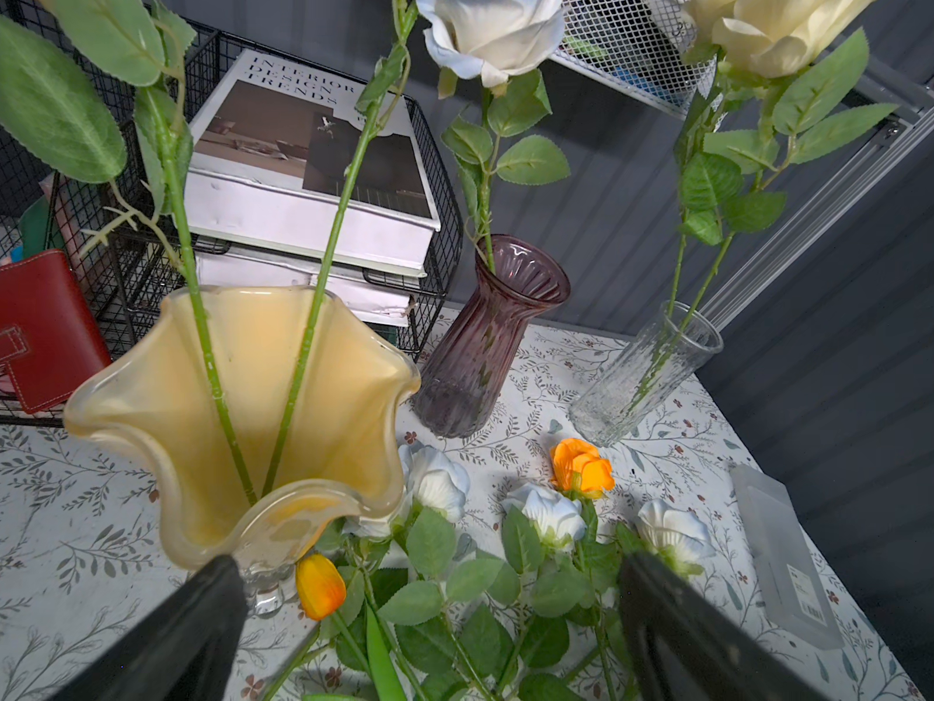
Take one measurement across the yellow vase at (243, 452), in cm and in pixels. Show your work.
Actual span ≈ 13.2 cm
Opposite edges: (163, 548), (356, 318)
Span in the image = √((356 - 163)² + (548 - 318)²) = 300 px
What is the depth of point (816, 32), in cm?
24.2
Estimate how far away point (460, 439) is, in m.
0.487
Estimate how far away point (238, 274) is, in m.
0.304
